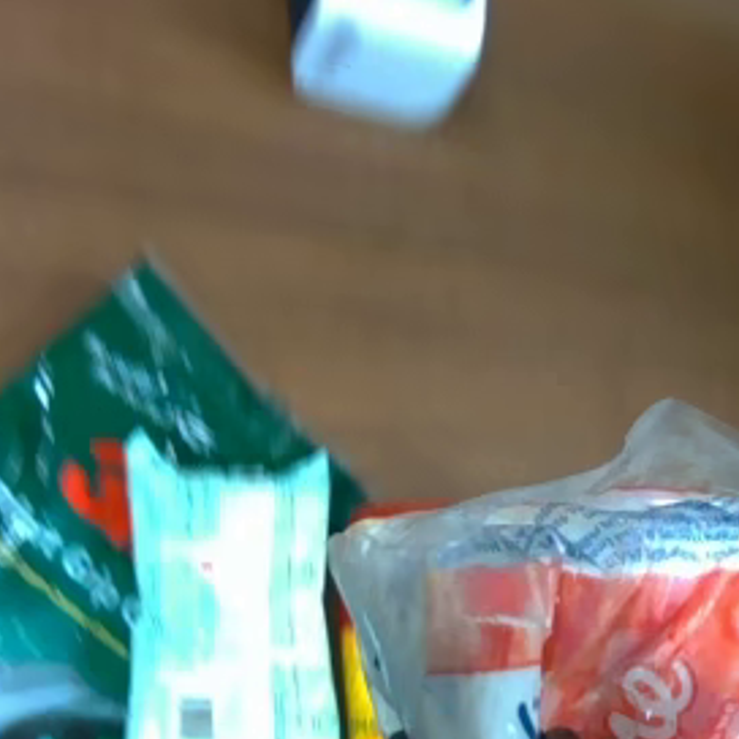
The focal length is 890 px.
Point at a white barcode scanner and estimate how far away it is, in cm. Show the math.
Pixel: (387, 28)
Edges: (294, 51), (479, 51)
Size in pixels = 479 - 294 = 185 px
Physical size ≈ 9.0 cm
Distance from the camera = focal length · physical size / size in pixels = 890 · 9.0 / 185 = 43.3 cm
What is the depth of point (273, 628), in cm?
32.1
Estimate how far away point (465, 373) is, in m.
0.45
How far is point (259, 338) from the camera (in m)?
0.39
